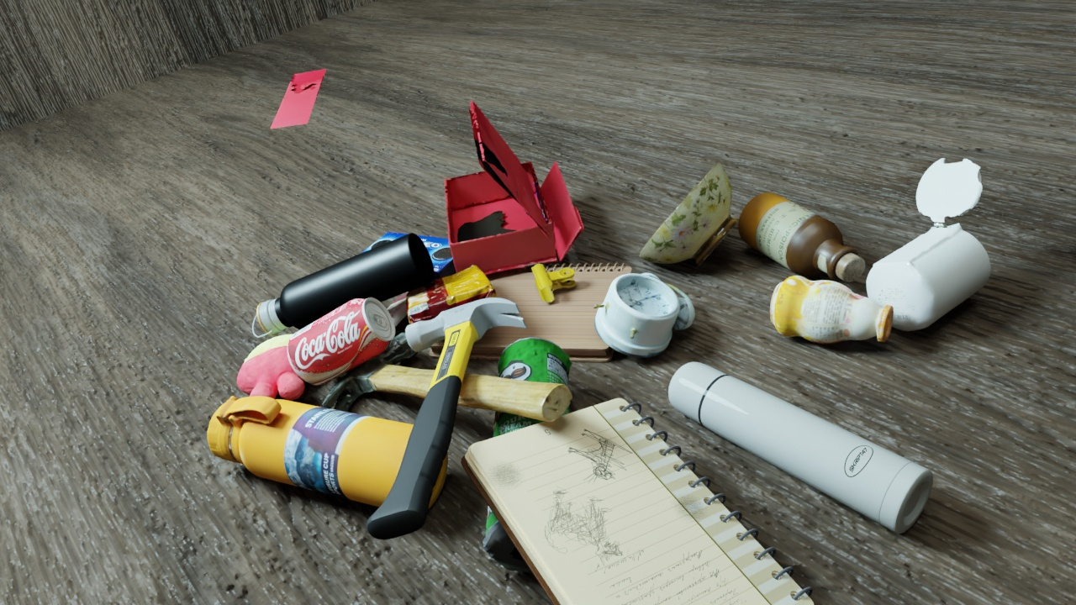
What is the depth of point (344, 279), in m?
0.873
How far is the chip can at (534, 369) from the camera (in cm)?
66.9
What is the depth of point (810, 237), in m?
0.832
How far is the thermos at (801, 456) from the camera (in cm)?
64.0
